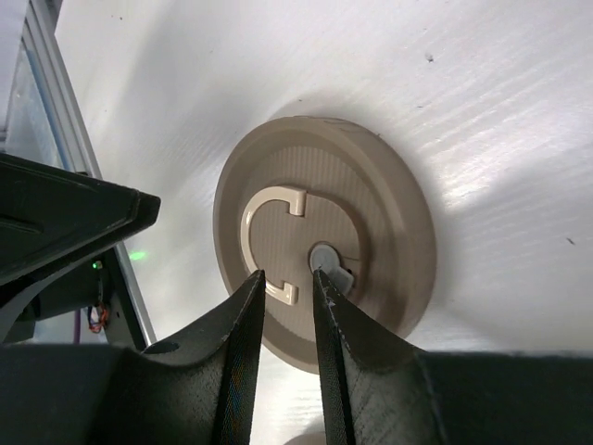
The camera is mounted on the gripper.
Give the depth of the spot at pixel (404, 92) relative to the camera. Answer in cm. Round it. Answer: 13 centimeters
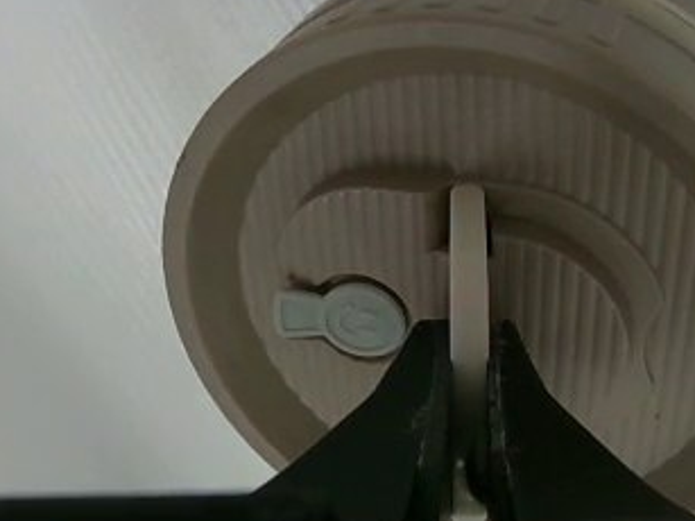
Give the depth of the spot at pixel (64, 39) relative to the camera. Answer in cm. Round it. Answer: 24 centimeters
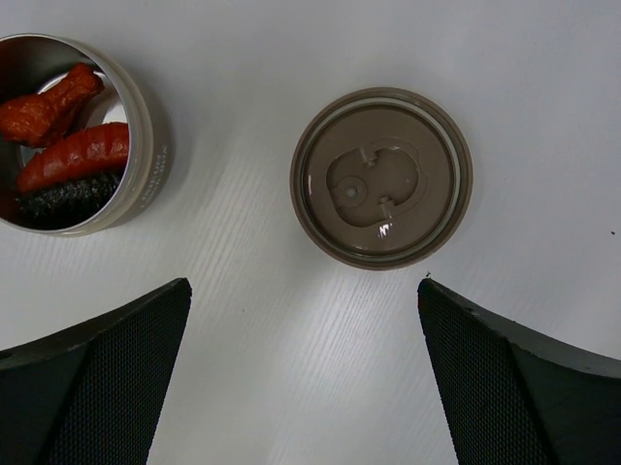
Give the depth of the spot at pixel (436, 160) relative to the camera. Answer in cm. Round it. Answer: 25 centimeters
